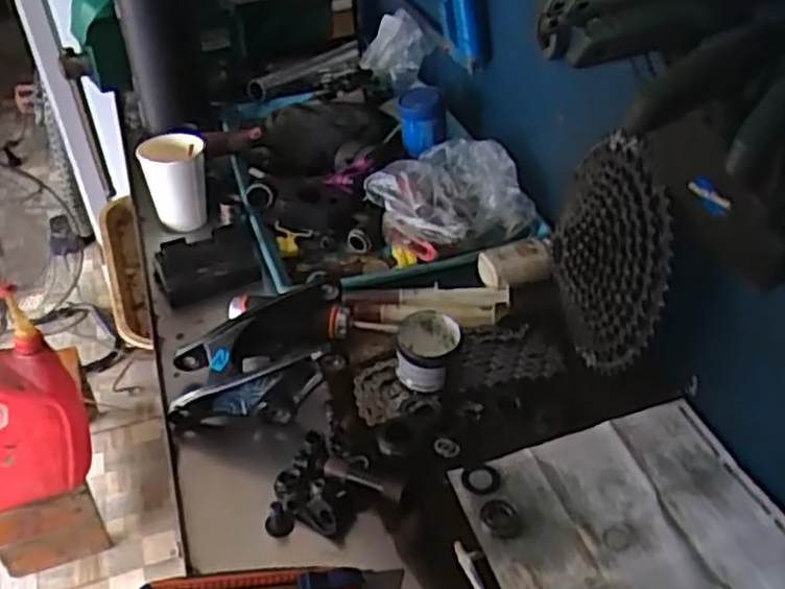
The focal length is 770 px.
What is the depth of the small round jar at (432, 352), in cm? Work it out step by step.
Endpoints: (428, 310), (428, 393)
Physical size ≈ 7.2 cm
Size in the image = 393 - 310 = 83 px
Depth = focal length * physical size / size in the image = 770 * 7.2 / 83 = 66.8 cm
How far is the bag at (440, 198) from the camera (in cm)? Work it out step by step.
Endpoints: (365, 196), (527, 196)
Physical size ≈ 17.3 cm
Size in the image = 527 - 365 = 162 px
Depth = focal length * physical size / size in the image = 770 * 17.3 / 162 = 82.2 cm
